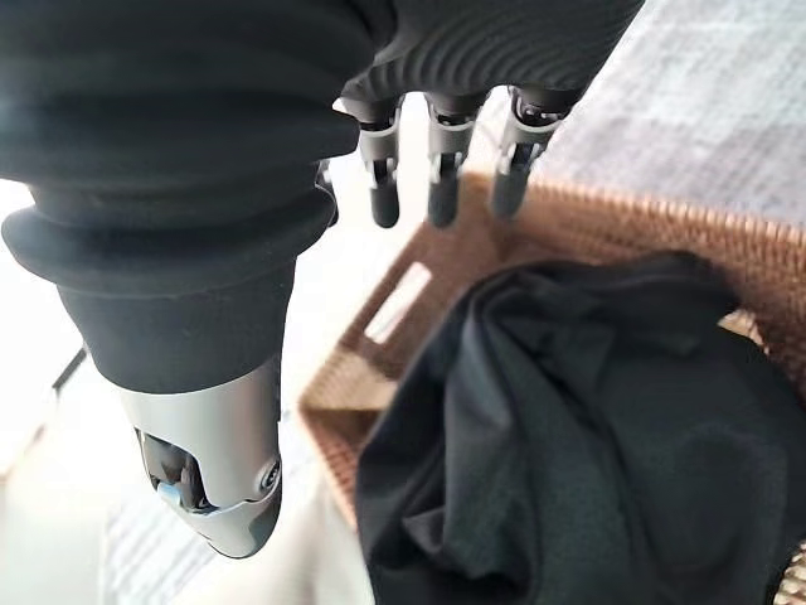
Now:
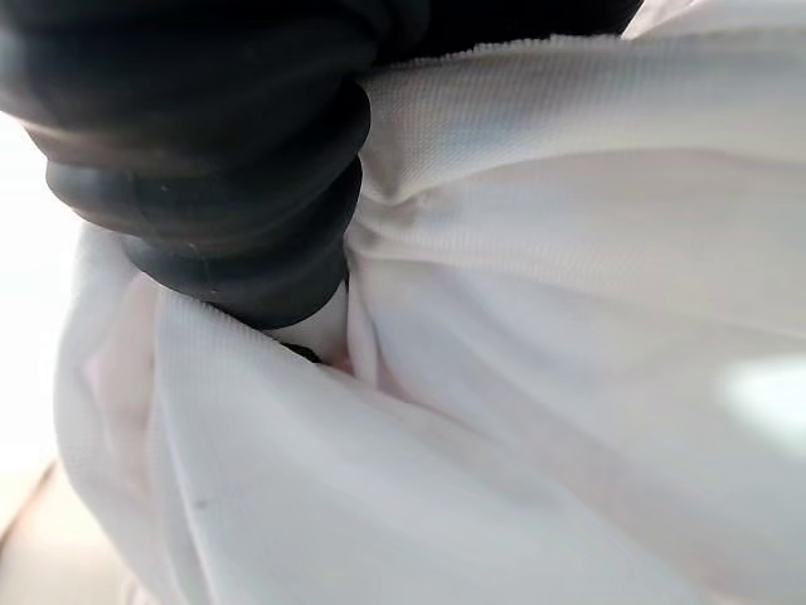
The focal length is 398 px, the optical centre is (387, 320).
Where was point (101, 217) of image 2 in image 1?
moved
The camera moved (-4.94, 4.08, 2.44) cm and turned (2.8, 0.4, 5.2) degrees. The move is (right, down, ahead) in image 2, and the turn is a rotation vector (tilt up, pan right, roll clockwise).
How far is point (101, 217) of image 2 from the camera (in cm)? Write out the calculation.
In image 1: it moved, so can't triangulate
Estimated depth: about 6.5 cm
